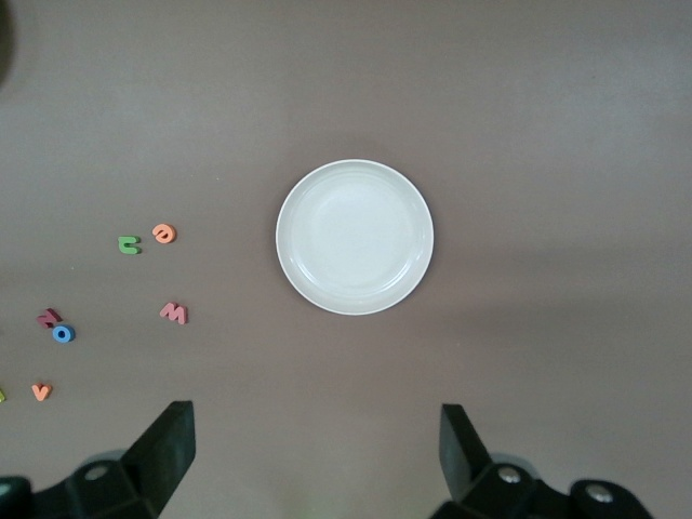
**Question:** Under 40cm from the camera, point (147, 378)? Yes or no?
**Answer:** No.

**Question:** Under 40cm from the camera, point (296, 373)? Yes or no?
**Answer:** No.

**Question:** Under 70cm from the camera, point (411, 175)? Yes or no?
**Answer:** Yes.

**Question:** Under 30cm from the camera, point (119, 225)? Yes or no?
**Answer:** No.

